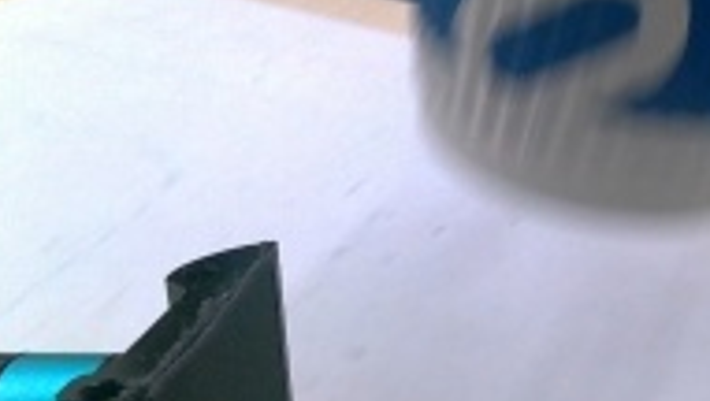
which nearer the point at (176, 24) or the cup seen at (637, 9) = the cup seen at (637, 9)
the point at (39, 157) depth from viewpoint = 35.6 cm
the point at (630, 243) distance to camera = 31.9 cm
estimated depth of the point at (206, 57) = 45.8 cm
